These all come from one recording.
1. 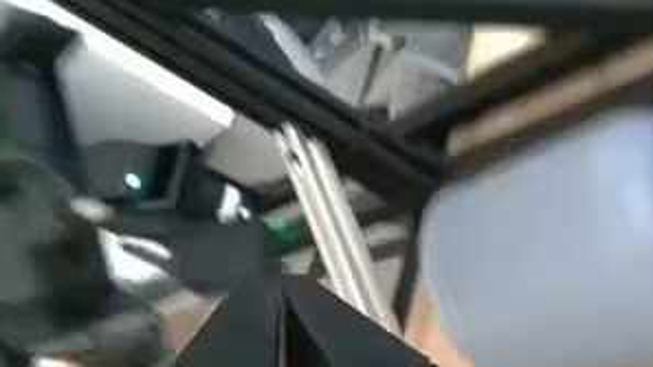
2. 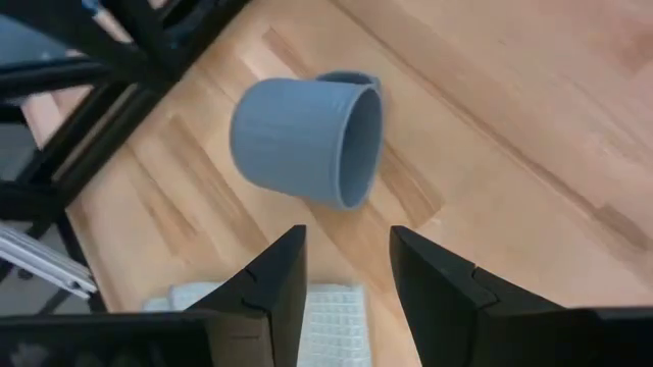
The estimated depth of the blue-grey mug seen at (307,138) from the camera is 19.9cm.
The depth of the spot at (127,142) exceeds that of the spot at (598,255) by 16.3cm.
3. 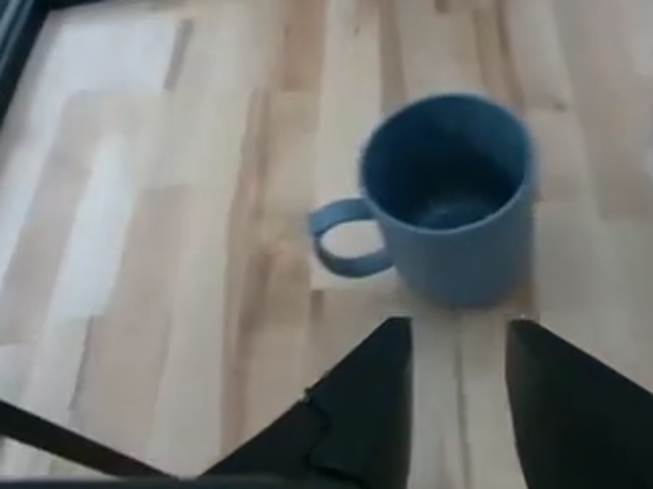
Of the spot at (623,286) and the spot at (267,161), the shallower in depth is the spot at (623,286).
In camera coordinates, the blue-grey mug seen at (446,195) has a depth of 38.6cm.
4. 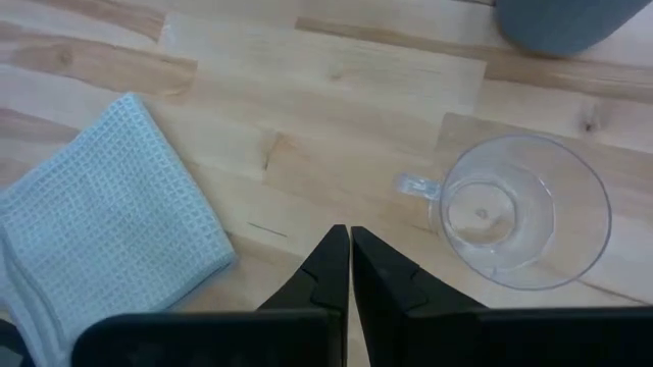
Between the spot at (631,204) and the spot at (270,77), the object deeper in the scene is the spot at (270,77).
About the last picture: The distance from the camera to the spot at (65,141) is 31.3cm.
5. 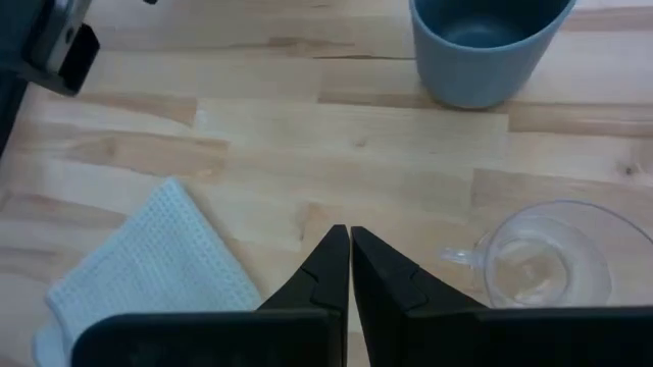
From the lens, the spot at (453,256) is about 23.6cm away.
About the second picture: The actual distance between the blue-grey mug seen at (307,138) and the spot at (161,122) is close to 22.9cm.
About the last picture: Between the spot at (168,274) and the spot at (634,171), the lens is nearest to the spot at (634,171).
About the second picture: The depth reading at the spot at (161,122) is 35.4cm.
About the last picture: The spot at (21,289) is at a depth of 35.8cm.
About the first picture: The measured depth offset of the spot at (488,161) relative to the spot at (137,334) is 14.5cm.
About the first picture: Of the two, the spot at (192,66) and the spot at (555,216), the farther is the spot at (192,66).
